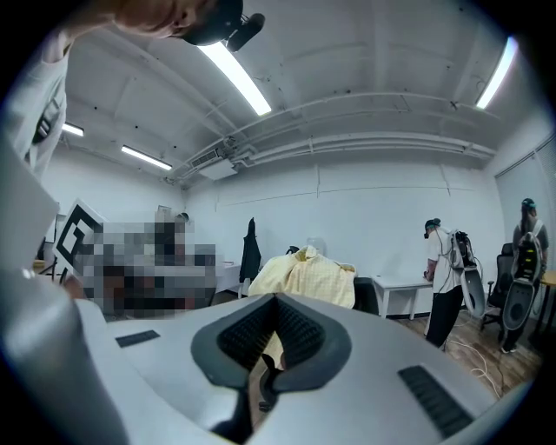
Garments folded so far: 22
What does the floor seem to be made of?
The floor looks like wood or a wood-effect material.
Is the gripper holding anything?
It doesn't clearly seem to be holding anything, though the yellow cloth is just beyond its jaws.
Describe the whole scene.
This is a wide fisheye view of a white room with strip lights and pipes along the ceiling. A pale yellow checked cloth is draped in the middle, beyond the dark-tipped gripper. Two people wearing equipment on their backs stand on the right, someone leans in at the upper left, and part of the left side is pixelated.
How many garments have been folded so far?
So far, 22 garments have been folded.
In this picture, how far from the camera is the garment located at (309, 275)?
Roughly 0.7 ft
